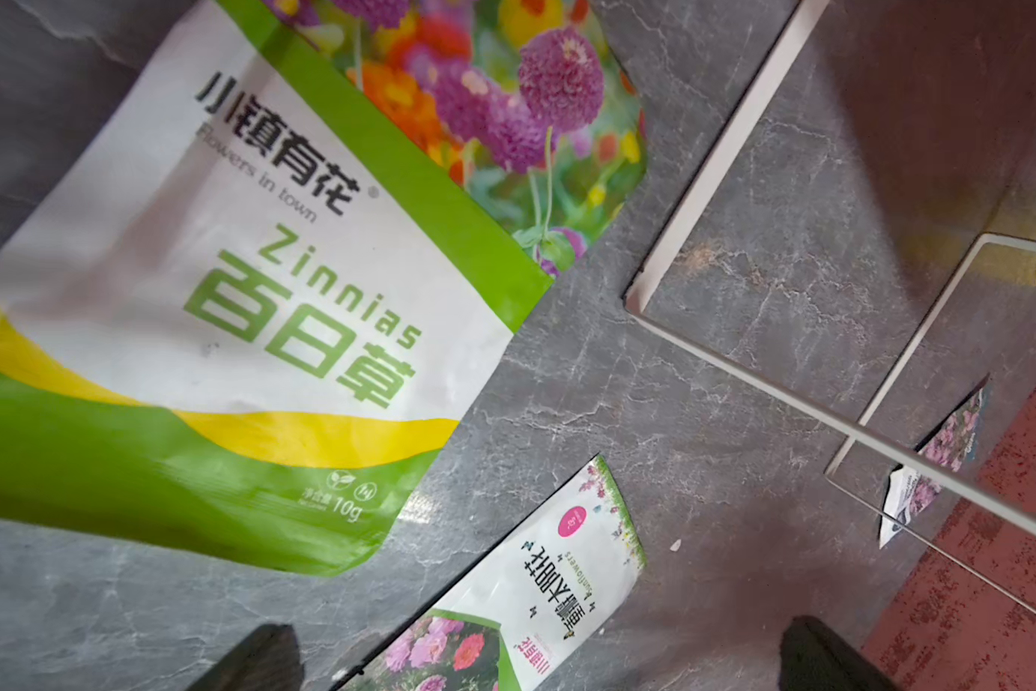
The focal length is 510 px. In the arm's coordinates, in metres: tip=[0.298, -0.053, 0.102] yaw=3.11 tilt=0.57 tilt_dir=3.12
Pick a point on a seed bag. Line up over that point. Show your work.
Seed bag: at (206, 369)
Spot straight below the gripper: (395, 427)
Gap right in the picture ≈ -0.043 m
Gap up in the picture ≈ 0.030 m
Picture right, in the arm's axes = (cos(yaw), sin(yaw)) = (cos(3.11), sin(3.11)) = (-1.000, 0.032)
Picture up, in the arm's axes = (-sin(yaw), cos(yaw)) = (-0.032, -1.000)
Move = gap right × picture right + gap up × picture up = -0.043 × (-1.000, 0.032) + 0.030 × (-0.032, -1.000) = (0.042, -0.031) m
Goal = tip + move = (0.298, -0.053) + (0.042, -0.031) = (0.340, -0.084) m
Distance to move = √(0.042² + (-0.031)²) = 0.052 m
Already lined up (within 0.02 m)? 0.052 ≥ 0.02, so no
